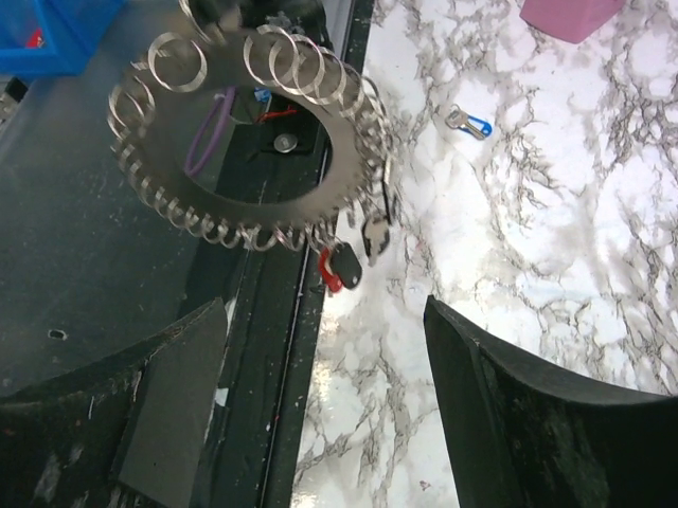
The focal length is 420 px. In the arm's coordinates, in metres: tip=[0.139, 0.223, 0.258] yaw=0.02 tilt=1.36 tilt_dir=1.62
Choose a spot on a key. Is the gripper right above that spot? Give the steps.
Key: pixel (458, 119)
Spot straight below the gripper: (374, 408)
Gap right in the image ≈ 0.116 m
Gap up in the image ≈ 0.322 m
Image right, in the arm's axes = (cos(yaw), sin(yaw)) = (cos(0.02), sin(0.02)) = (1.000, 0.020)
Image up, in the arm's axes = (-sin(yaw), cos(yaw)) = (-0.020, 1.000)
Move = gap right × image right + gap up × image up = 0.116 × (1.000, 0.020) + 0.322 × (-0.020, 1.000) = (0.110, 0.324) m
Goal = tip + move = (0.139, 0.223) + (0.110, 0.324) = (0.249, 0.547) m
Distance to move = √(0.110² + 0.324²) = 0.342 m
Lined up (within 0.02 m)? 0.342 ≥ 0.02, so no
